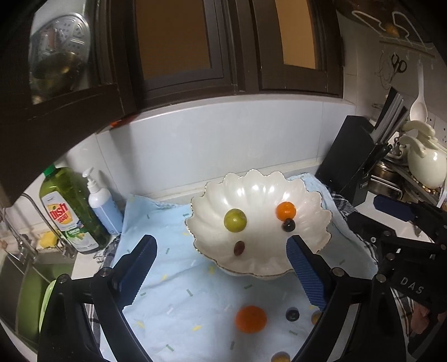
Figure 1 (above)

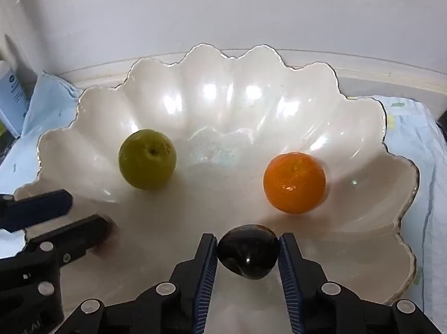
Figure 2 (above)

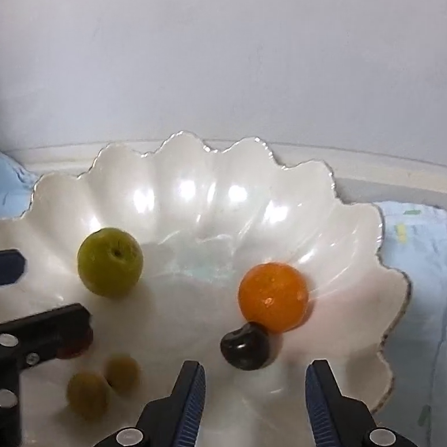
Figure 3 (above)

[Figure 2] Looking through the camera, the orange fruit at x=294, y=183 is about 17 cm away.
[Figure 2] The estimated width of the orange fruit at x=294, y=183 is 4 cm.
